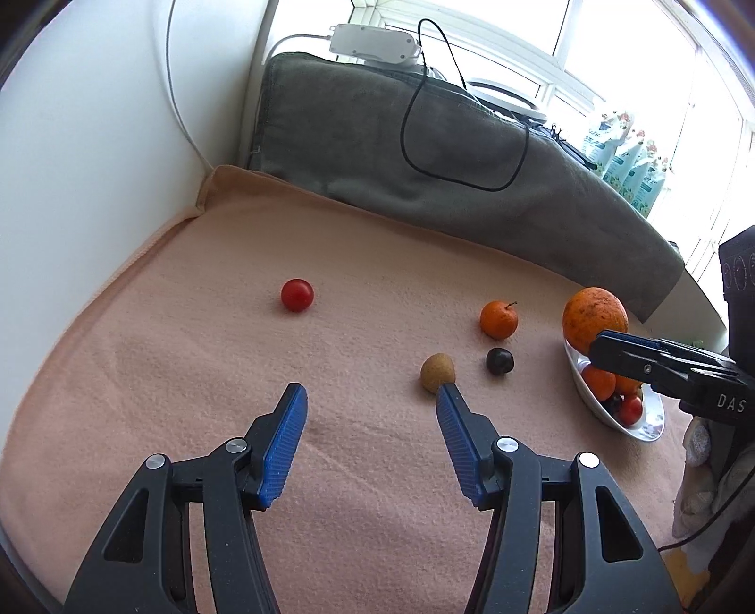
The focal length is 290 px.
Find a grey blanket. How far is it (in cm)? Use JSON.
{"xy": [329, 122], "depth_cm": 29.4}
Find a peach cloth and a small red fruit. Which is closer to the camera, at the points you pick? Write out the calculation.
Peach cloth: at (189, 348), depth ≈ 16.1 cm
Small red fruit: at (297, 295), depth ≈ 20.9 cm
Depths: 16.1 < 20.9
Answer: peach cloth
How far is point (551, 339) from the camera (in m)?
0.284
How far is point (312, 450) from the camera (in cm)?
14.0
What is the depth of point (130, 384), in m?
0.126
